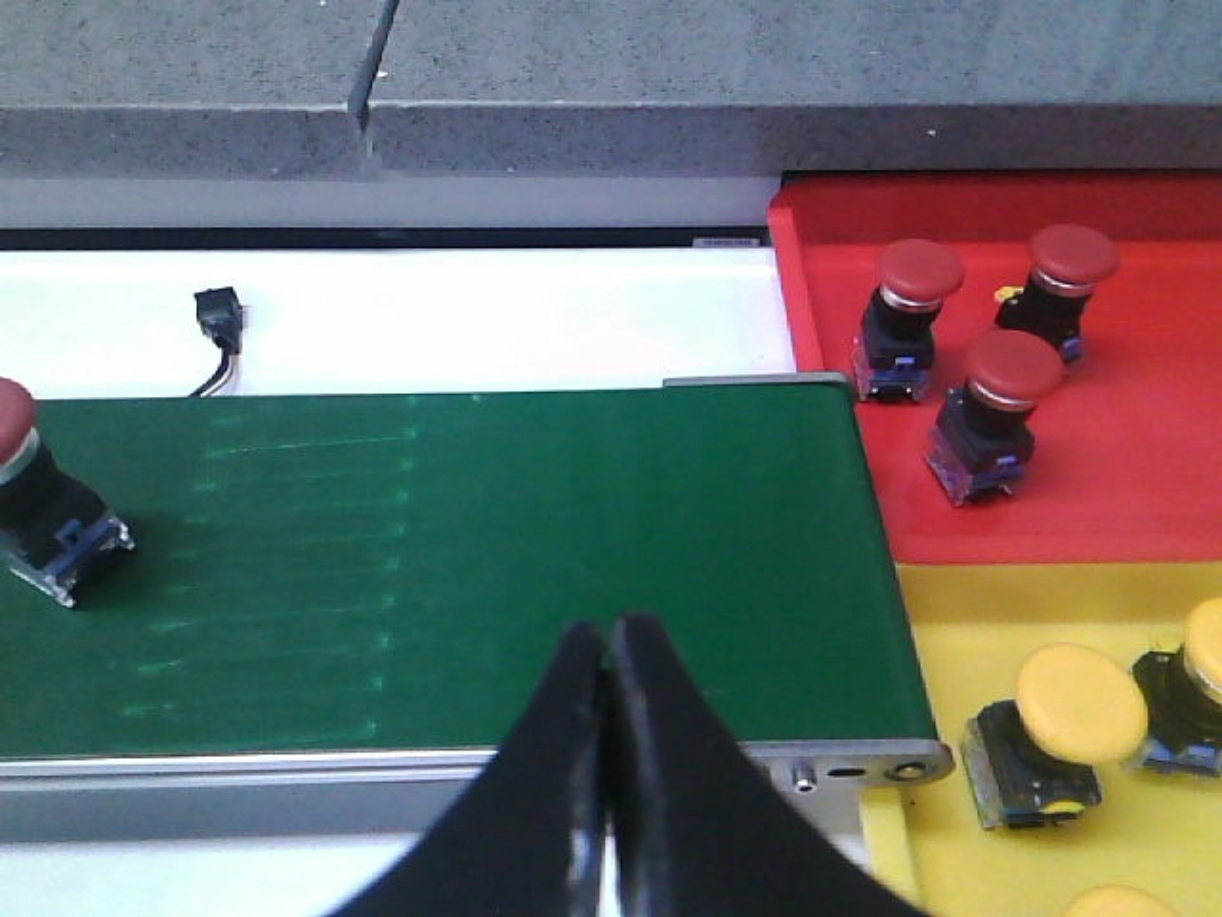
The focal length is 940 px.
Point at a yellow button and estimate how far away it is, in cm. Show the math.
Position in the image: (1079, 702)
Opposite edges: (1081, 646), (1081, 763)
Apparent span = 763 − 646 = 117 px
True span ≈ 3.7 cm
Depth = focal length × true span ÷ apparent span = 940 × 3.7 ÷ 117 = 29.7 cm
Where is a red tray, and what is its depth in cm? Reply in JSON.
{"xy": [1121, 486], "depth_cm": 42.9}
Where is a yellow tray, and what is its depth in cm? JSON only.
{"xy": [1152, 839], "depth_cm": 33.1}
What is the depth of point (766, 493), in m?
0.348
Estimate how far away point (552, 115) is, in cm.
47.4
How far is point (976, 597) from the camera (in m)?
0.379
